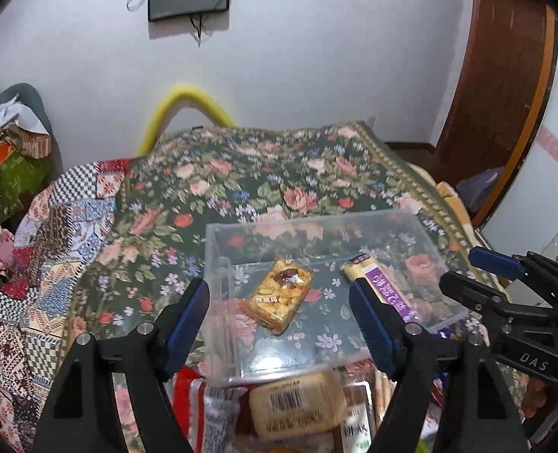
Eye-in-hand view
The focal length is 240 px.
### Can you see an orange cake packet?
yes

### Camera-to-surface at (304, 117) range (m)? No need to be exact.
1.39m

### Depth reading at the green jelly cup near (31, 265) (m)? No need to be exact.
not found

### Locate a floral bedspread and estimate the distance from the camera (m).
(242, 180), 0.38m

